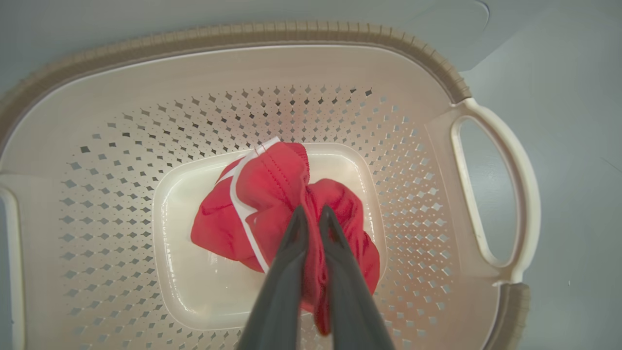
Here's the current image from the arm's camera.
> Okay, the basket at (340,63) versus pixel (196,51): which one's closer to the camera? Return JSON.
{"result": "pixel (196,51)"}
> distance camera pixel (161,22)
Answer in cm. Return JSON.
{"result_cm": 11.8}
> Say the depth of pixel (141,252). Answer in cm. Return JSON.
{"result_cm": 20.6}
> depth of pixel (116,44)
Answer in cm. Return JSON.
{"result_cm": 11.8}
